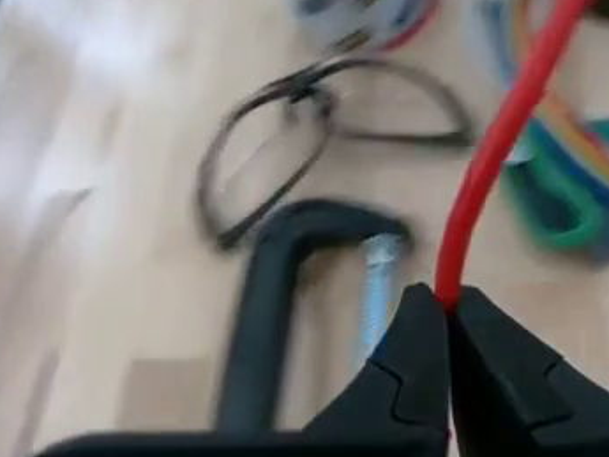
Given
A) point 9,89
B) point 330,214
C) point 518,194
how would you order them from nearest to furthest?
1. point 518,194
2. point 330,214
3. point 9,89

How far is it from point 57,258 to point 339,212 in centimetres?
16.9

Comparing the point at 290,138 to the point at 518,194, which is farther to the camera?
the point at 290,138

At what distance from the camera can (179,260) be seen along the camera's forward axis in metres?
0.310

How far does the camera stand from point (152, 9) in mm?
411

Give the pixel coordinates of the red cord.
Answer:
(445, 281)

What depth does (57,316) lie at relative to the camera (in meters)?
0.321

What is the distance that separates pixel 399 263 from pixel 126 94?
0.221 metres

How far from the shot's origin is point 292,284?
0.893 ft

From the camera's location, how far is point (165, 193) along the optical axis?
0.334 m

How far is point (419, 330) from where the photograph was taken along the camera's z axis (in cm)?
8.1

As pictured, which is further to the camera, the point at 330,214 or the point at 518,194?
the point at 330,214

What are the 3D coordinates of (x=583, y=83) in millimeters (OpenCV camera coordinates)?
(143, -75, 274)

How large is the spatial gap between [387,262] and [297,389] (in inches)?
2.73

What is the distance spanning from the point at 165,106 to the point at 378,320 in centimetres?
20.3

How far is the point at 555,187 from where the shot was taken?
235 millimetres

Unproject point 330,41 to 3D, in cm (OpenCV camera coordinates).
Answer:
(1.6, -10.7, 32.5)

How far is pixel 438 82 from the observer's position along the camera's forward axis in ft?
1.000
